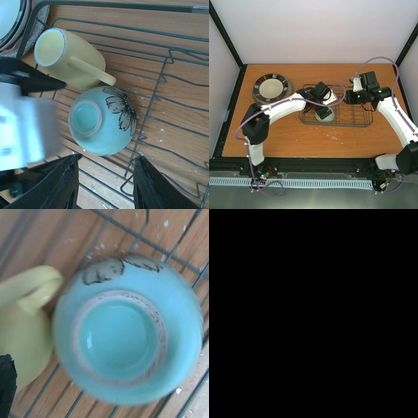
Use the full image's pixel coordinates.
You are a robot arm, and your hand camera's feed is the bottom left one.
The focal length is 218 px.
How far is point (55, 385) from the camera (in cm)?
20.8
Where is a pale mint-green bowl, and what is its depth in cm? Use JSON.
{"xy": [126, 333], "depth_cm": 12.0}
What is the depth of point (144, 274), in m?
0.14
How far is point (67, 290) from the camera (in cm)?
15.9
